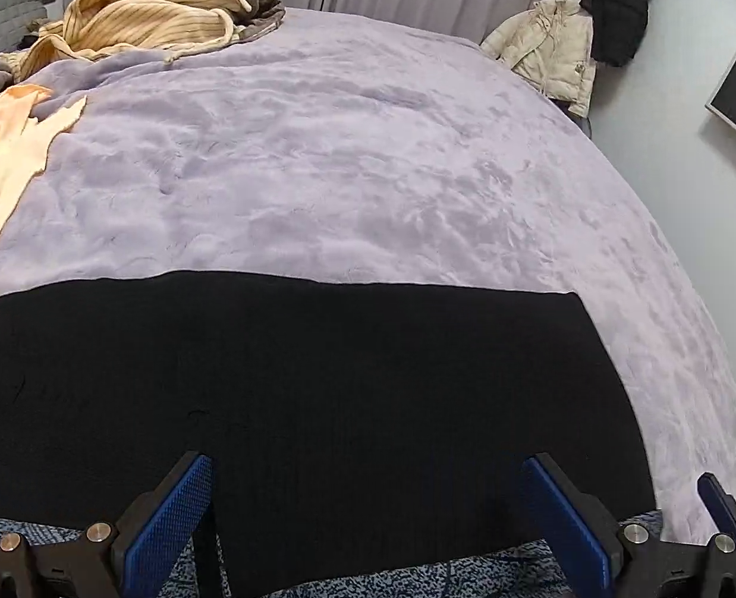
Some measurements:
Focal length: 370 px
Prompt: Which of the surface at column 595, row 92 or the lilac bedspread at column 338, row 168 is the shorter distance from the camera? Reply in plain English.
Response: Of the surface at column 595, row 92 and the lilac bedspread at column 338, row 168, the lower depth value goes to the lilac bedspread at column 338, row 168.

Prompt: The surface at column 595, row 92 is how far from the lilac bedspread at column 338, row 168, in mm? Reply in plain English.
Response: The 3D distance between the lilac bedspread at column 338, row 168 and the surface at column 595, row 92 comes to 1867 mm.

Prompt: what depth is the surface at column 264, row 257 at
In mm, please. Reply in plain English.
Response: Measured from the camera, the surface at column 264, row 257 is 241 mm away.

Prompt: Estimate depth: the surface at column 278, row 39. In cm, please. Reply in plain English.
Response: Along the camera's viewing axis, the surface at column 278, row 39 is 70.5 cm out.

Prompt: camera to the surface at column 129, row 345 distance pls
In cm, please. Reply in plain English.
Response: The z-distance from the camera to the surface at column 129, row 345 is 15.5 cm.

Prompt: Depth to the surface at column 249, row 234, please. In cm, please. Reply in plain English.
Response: The distance from the camera to the surface at column 249, row 234 is 25.5 cm.

